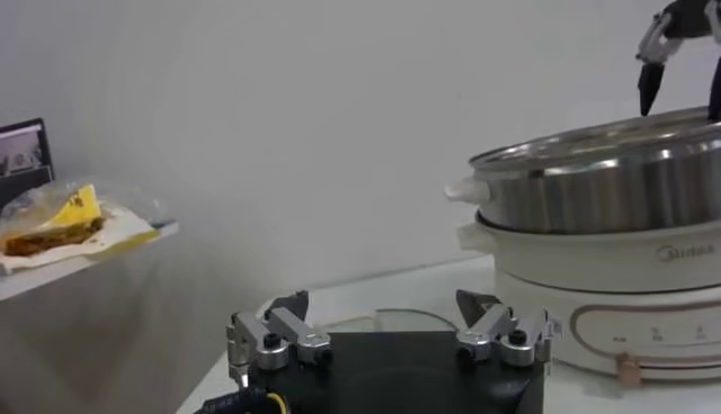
the point at (x=661, y=267) depth - 30.3 centimeters
lens-to-point at (x=148, y=114) distance - 76.4 centimeters
estimated depth of the point at (x=628, y=145) - 29.4 centimeters
dist the point at (x=454, y=209) to the point at (x=143, y=266) - 69.1 centimeters
direct distance the point at (x=628, y=145)–the point at (x=364, y=83) - 50.9 centimeters
